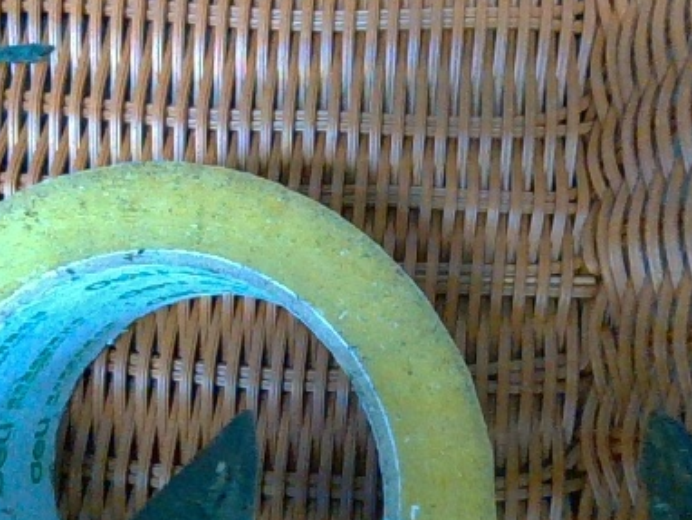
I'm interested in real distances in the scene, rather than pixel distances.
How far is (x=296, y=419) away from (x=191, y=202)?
0.216 ft

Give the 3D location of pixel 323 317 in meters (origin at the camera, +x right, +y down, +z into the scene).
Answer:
(-0.003, 0.009, 0.113)

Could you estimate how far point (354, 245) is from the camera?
11.6cm

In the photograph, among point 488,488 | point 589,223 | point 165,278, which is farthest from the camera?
point 589,223

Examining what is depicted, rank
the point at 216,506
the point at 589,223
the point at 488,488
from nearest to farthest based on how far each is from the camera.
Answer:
1. the point at 216,506
2. the point at 488,488
3. the point at 589,223

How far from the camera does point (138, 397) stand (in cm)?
16.6

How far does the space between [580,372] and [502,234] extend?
36 mm

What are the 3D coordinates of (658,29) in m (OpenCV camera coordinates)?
(0.067, -0.049, 0.151)

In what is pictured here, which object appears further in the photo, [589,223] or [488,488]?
[589,223]

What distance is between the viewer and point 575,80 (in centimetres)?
17.1

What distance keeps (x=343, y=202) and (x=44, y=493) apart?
0.092 m

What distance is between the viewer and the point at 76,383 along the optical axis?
0.167 metres

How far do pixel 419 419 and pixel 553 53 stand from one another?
0.104 m

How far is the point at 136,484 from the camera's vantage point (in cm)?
16.3

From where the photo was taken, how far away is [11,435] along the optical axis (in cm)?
14.4

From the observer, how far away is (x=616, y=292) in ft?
0.506

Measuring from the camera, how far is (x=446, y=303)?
164mm

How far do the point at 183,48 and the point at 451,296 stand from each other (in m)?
0.089

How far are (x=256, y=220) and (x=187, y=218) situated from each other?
0.011m

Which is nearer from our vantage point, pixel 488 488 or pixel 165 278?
pixel 488 488

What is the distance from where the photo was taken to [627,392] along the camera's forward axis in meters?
0.148

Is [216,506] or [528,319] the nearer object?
[216,506]

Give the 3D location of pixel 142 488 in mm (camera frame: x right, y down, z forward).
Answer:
(-46, 51, 163)
